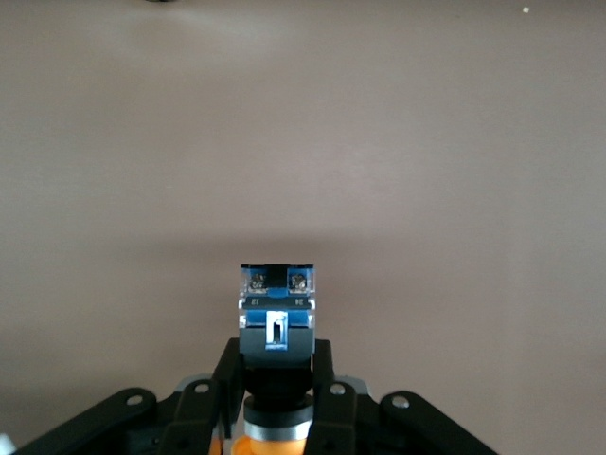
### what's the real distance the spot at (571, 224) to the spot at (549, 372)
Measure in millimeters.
193

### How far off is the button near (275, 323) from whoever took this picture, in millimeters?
138

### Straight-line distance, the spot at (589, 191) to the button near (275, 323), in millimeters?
491

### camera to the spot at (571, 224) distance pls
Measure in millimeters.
458

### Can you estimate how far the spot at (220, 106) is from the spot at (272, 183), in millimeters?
116

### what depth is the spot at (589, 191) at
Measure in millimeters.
454

